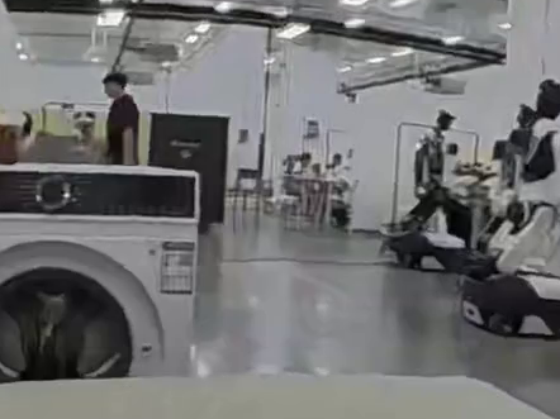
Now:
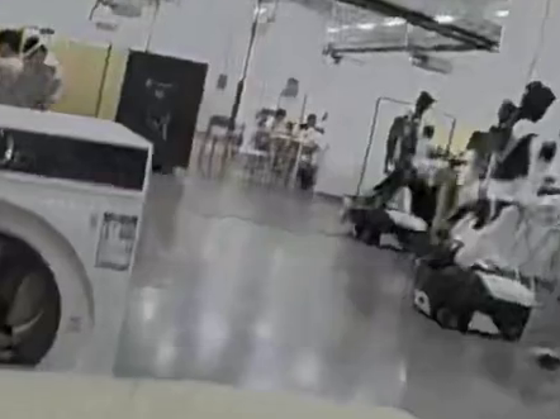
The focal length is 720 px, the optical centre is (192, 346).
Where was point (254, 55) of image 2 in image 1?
[271, 104]
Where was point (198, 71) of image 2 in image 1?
[220, 126]
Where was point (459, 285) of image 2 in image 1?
[505, 290]
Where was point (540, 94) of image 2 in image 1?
[553, 91]
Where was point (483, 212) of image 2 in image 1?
[517, 216]
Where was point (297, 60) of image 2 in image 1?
[313, 103]
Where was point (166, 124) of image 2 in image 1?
[196, 181]
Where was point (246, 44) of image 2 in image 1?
[262, 95]
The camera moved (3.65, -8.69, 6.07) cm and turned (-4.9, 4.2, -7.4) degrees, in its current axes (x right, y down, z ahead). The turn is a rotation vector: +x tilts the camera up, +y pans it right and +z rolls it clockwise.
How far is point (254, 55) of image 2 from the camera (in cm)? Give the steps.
In image 1: (271, 104)
Lens distortion: too large to triangulate
Depth ~ 733.8 cm
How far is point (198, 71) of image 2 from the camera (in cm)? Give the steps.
In image 1: (220, 126)
Lens distortion: too large to triangulate
Depth ~ 739.9 cm
